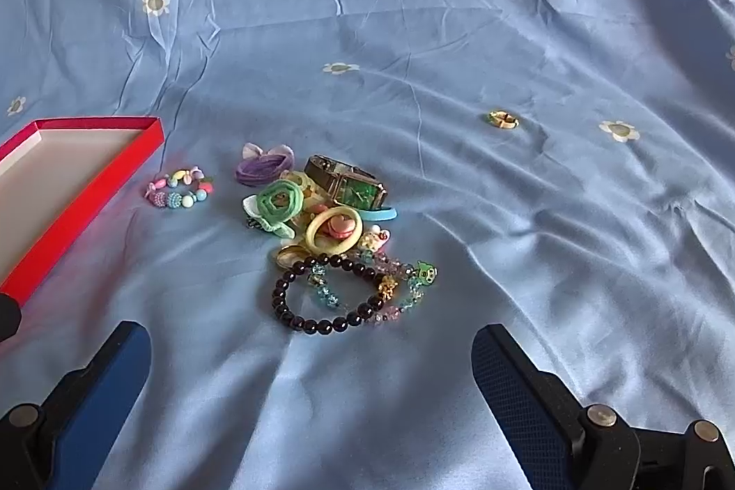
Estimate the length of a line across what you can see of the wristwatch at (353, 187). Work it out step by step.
Actual size ≈ 5.9 cm
Edge pixels: (305, 172), (384, 197)
Size in pixels = sqrt((384 - 305)^2 + (197 - 172)^2) = 83 px
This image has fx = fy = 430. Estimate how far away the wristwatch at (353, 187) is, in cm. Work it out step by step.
Depth = focal length * actual size / size in pixels = 430 * 5.9 / 83 = 30.6 cm
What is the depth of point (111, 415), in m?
0.082
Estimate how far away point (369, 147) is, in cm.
35.9
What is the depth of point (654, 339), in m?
0.162
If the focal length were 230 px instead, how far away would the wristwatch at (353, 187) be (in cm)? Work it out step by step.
Depth = focal length * actual size / size in pixels = 230 * 5.9 / 83 = 16.3 cm
